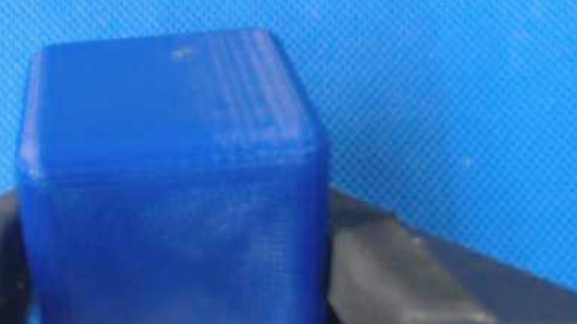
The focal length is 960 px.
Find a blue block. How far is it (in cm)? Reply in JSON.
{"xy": [174, 149], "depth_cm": 11.3}
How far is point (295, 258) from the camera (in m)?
0.119
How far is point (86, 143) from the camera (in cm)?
11.4
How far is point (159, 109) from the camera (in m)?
0.120
